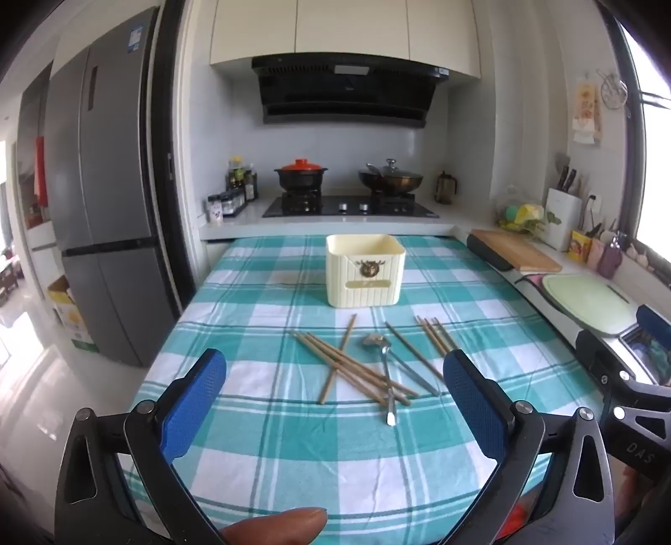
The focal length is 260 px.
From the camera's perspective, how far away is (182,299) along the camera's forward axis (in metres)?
0.97

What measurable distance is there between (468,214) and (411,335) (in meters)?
0.98

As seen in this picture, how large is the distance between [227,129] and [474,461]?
154.7cm

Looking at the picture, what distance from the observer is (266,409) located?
330mm

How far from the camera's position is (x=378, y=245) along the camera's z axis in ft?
2.04

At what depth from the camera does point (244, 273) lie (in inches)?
27.55

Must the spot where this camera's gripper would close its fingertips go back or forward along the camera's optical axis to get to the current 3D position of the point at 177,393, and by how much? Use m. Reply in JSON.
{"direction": "back", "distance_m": 0.058}

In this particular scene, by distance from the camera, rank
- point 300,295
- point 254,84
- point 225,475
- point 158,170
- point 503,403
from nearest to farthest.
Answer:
point 503,403
point 225,475
point 300,295
point 158,170
point 254,84

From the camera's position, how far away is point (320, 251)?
840 millimetres

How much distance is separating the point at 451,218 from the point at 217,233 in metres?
0.99

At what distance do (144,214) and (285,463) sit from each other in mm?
990

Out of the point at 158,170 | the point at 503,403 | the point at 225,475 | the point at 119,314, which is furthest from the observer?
the point at 119,314

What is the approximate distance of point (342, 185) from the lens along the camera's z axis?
1.44 m

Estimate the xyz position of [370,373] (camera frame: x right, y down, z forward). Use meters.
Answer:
(0.060, 0.154, 0.394)

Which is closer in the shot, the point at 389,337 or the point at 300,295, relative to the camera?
the point at 389,337

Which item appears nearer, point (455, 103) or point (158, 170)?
point (158, 170)

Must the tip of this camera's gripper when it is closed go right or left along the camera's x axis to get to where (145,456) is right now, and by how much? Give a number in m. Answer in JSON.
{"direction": "left", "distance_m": 0.050}

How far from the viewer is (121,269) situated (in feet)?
2.94

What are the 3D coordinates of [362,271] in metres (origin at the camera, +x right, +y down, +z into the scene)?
(0.059, -0.013, 0.520)

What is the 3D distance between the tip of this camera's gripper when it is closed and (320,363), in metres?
0.31

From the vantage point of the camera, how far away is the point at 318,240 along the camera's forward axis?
91.8 centimetres

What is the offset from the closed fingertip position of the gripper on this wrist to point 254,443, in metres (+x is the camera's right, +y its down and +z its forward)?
(-0.102, 0.182, 0.147)

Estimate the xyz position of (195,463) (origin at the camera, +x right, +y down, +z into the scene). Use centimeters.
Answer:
(-17.6, 23.8, 23.3)

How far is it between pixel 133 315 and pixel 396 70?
67.10 inches

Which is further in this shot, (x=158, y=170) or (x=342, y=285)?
(x=158, y=170)

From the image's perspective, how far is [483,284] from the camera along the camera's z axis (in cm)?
65.1

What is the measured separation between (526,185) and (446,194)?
0.50 metres
